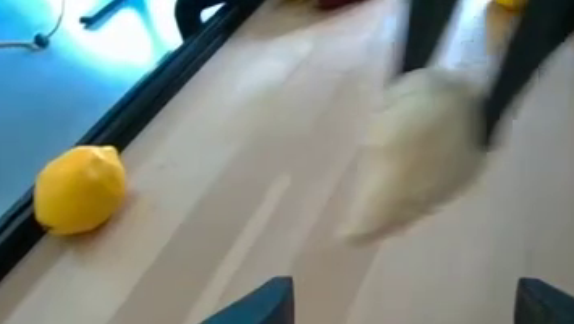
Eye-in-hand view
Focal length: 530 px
(1) Is the distance from the camera to the surface at 438,188 greater than the distance to the surface at 471,63?
Solution: no
(2) Looking at this photo, what's the depth of the surface at 68,127?
Solution: ~7.1 feet
(3) What's the 3D distance the surface at 5,17 to the surface at 366,114?
Solution: ~10.4 feet
